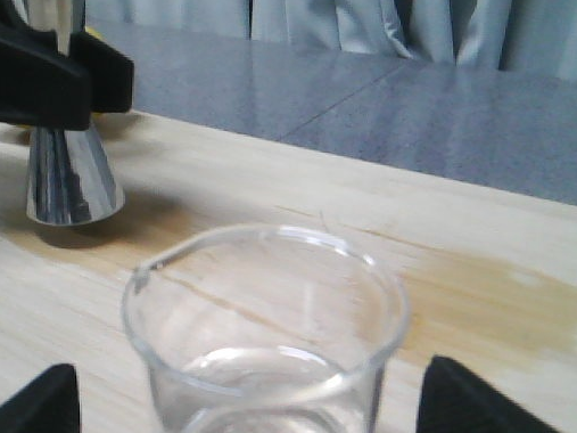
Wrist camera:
Input: Where does the jigger sit, left or right, with respect to the gripper? Use a full sentence.
Output: Aligning the TCP with the jigger requires a shift to the left.
Input: What advance is still needed to bring the fingertips level with the jigger? Use a full sentence.
Output: The fingertips would draw level with the jigger after a forward move of 11.4 centimeters.
